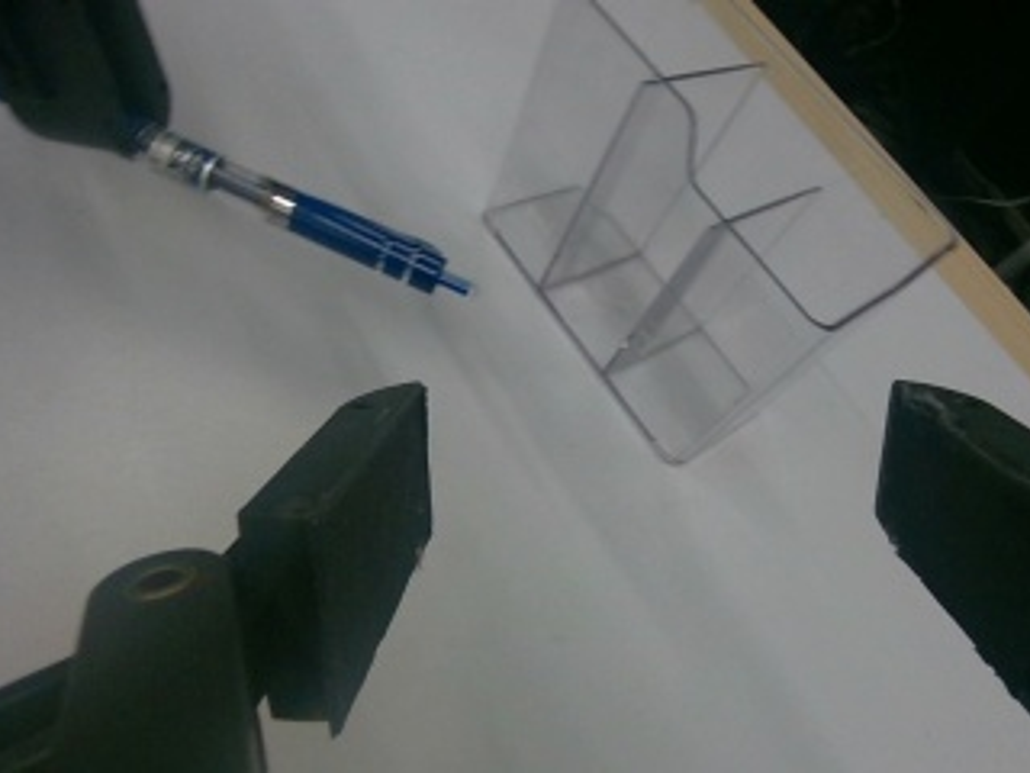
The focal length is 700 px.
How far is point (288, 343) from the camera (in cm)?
21.7
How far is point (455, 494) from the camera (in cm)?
21.2
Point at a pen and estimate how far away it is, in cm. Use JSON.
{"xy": [381, 249], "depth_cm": 19.5}
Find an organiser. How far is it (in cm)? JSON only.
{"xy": [703, 246], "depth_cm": 19.7}
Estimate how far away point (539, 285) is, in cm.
26.4
